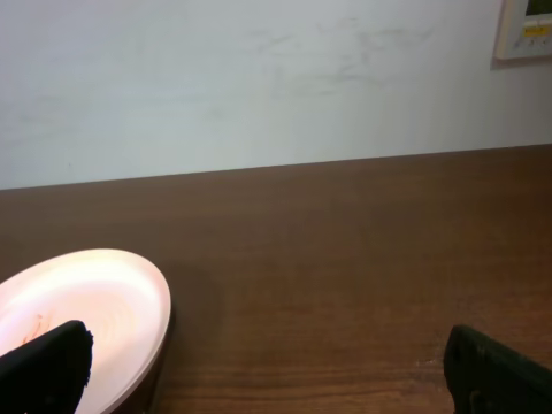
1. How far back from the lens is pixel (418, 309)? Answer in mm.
326mm
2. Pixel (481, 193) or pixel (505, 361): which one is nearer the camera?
Pixel (505, 361)
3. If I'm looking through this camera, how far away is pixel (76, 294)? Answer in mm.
352mm
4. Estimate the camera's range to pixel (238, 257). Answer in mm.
414mm
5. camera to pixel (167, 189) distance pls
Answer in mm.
583mm
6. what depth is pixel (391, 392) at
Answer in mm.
262mm
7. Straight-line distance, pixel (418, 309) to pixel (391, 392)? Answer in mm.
87mm
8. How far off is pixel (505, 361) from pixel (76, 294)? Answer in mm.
369mm
